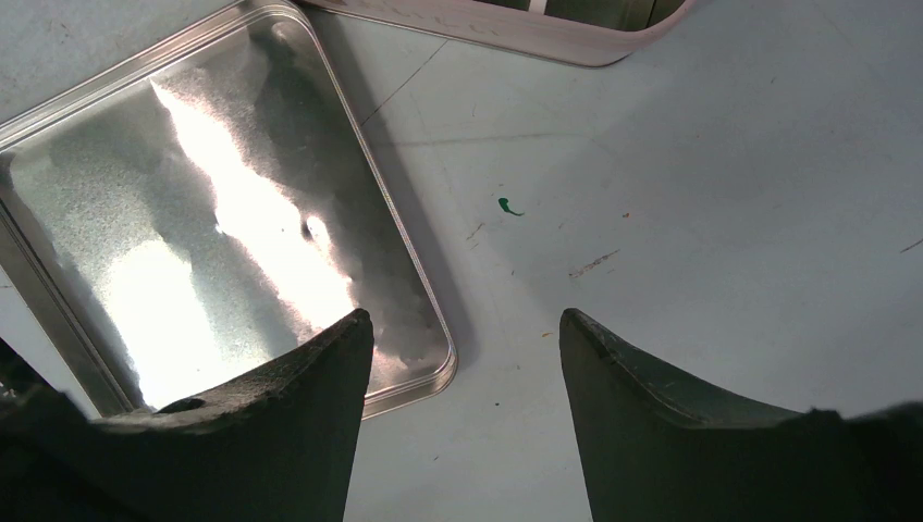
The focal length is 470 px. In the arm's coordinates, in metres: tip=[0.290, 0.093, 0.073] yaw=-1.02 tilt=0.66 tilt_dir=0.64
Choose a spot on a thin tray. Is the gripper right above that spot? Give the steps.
Thin tray: pixel (202, 234)
Where the gripper would land: (476, 267)
Gap right in the image ≈ -0.128 m
Gap up in the image ≈ 0.017 m
Image right, in the arm's axes = (cos(yaw), sin(yaw)) = (cos(-1.02), sin(-1.02)) = (0.523, -0.852)
Image up, in the arm's axes = (-sin(yaw), cos(yaw)) = (0.852, 0.523)
Move = gap right × image right + gap up × image up = -0.128 × (0.523, -0.852) + 0.017 × (0.852, 0.523) = (-0.052, 0.118) m
New position = tip + move = (0.290, 0.093) + (-0.052, 0.118) = (0.238, 0.211) m
Length of the move = √((-0.052)² + 0.118²) = 0.129 m
Lined up (within 0.02 m)? 0.129 ≥ 0.02, so no
